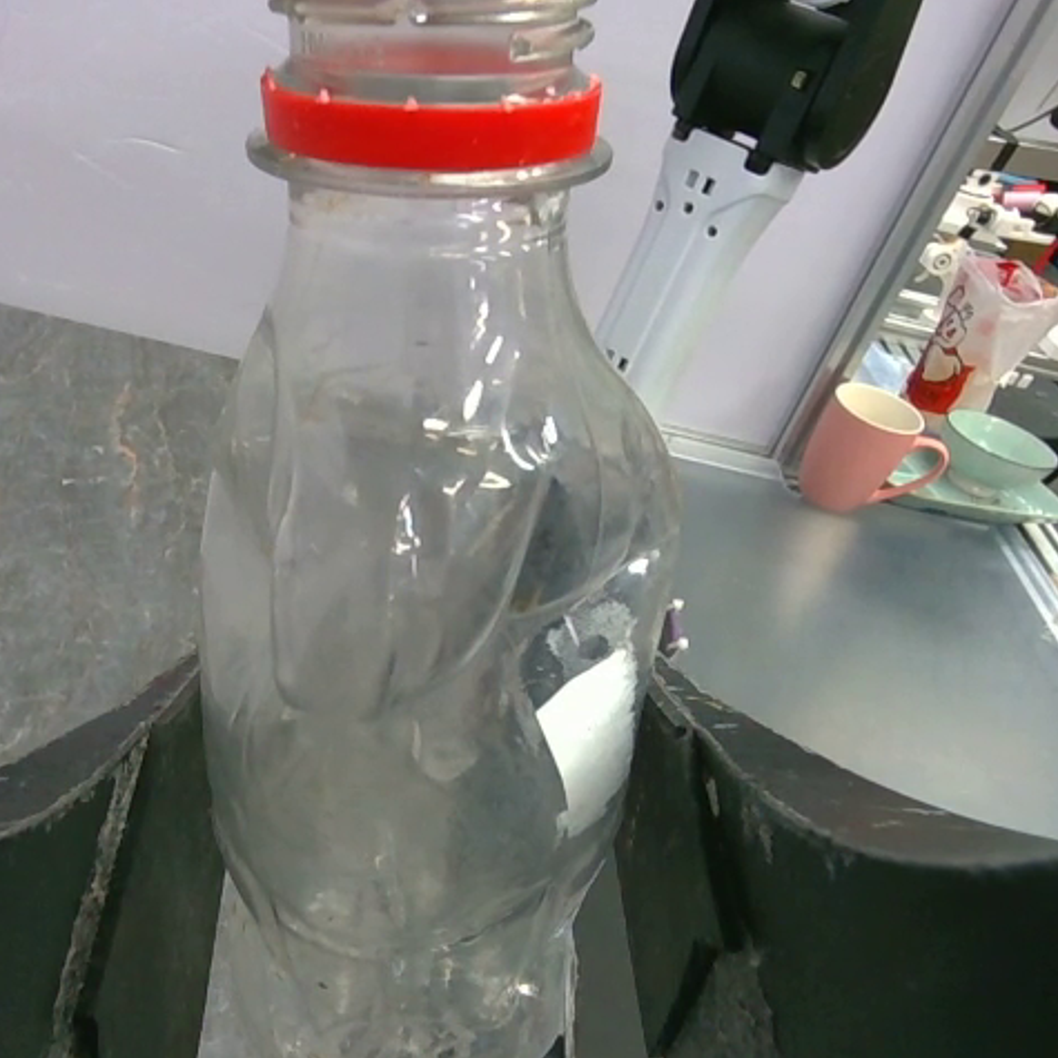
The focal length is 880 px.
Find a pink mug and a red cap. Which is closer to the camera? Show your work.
Pink mug: at (869, 430), depth ≈ 77.6 cm
Red cap: at (526, 132), depth ≈ 7.5 cm
Depths: 7.5 < 77.6
Closer to the camera: red cap
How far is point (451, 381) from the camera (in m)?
0.08
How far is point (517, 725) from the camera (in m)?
0.09
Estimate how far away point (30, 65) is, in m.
0.74
